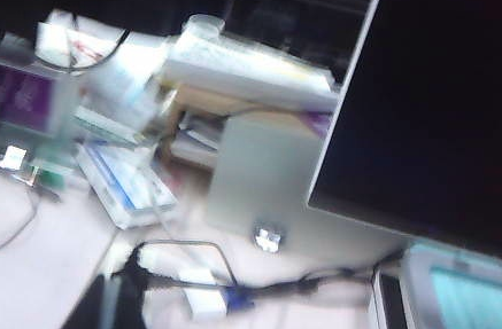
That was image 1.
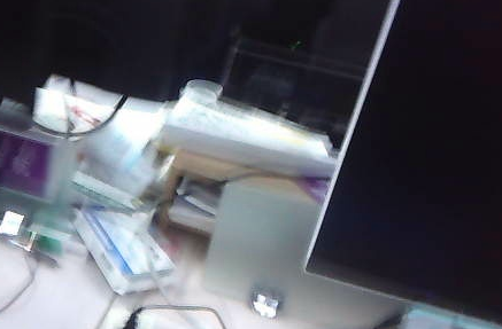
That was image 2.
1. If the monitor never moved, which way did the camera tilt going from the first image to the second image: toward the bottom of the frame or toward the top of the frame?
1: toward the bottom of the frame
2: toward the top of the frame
2
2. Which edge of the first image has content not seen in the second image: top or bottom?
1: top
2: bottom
2
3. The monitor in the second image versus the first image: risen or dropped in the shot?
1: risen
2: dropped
2
